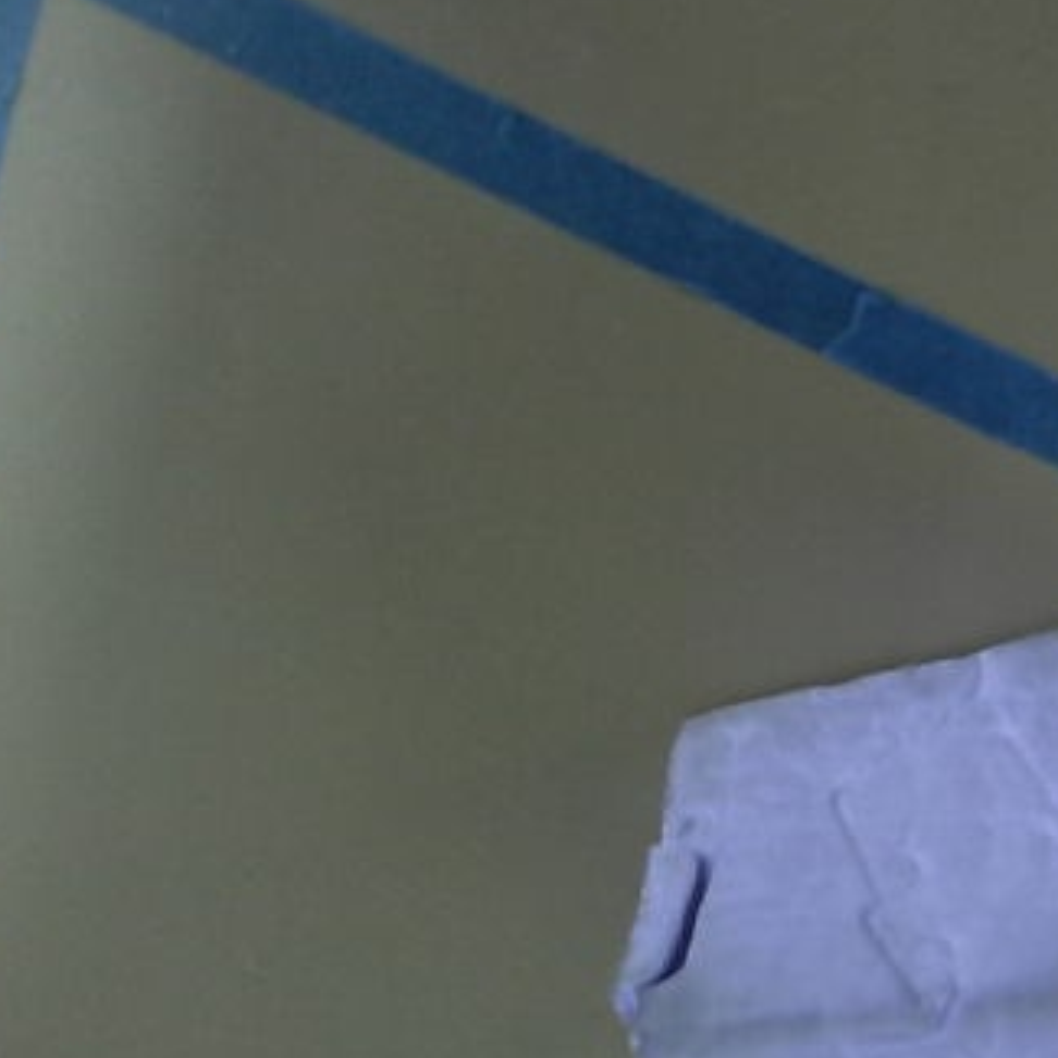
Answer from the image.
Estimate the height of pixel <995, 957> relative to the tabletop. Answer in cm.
It's 5.6 cm up.
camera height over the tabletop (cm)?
It's 16.9 cm up.
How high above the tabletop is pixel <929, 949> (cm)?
It's 5.3 cm up.
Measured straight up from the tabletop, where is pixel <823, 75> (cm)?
It's 0.0 cm up.
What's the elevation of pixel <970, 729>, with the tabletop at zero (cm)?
It's 1.8 cm up.
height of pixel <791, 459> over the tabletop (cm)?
Its height is 0.0 cm.
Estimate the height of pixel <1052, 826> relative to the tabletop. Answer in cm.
Its height is 3.8 cm.
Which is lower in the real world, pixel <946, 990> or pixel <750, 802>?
Pixel <750, 802> is lower.
